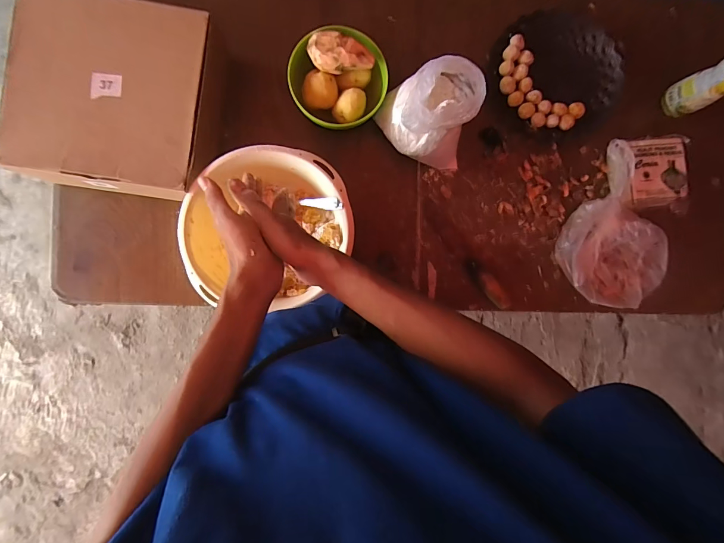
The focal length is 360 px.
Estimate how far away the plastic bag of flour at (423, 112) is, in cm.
56.2
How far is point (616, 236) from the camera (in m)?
0.608
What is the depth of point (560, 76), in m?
0.624
